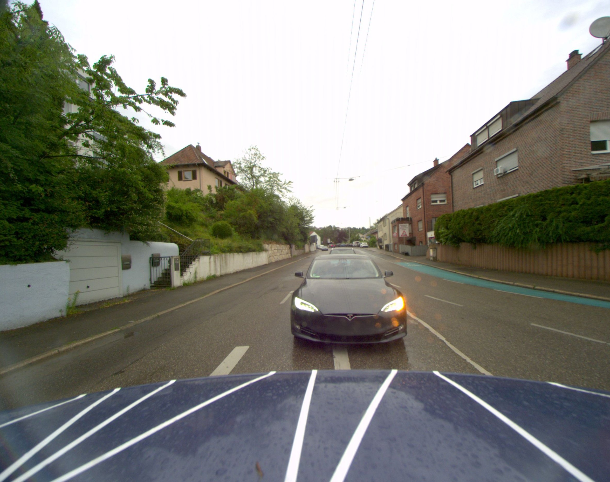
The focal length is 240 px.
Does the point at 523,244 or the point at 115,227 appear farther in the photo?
the point at 523,244

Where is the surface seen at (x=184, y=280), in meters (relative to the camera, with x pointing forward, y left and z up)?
(11.66, 5.82, -1.93)

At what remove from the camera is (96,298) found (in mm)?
8526

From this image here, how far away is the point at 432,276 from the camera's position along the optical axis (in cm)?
1280

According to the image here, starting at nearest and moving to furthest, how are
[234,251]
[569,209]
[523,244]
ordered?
[569,209]
[523,244]
[234,251]

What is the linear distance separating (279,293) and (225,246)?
8644 millimetres

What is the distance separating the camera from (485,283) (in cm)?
1054

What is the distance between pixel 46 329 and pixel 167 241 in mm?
7215

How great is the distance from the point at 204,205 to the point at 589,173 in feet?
91.4

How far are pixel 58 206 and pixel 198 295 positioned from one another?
5.00 m

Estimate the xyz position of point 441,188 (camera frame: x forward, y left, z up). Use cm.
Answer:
(2744, -1616, 608)

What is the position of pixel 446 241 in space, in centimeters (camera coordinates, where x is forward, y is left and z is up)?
(1741, -1074, -7)

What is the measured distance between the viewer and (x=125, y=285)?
9.83 meters

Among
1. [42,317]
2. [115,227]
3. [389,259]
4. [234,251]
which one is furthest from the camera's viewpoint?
[389,259]

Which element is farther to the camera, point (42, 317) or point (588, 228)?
point (588, 228)

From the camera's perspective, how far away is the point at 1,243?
210 inches

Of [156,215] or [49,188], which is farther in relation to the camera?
[156,215]

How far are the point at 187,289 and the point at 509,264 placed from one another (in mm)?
16547

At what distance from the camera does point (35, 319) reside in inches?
233

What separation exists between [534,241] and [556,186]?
3.86m

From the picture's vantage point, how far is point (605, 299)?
683cm

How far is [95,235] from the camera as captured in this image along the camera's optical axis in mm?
8852

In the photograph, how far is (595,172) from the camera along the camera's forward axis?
11.2 m
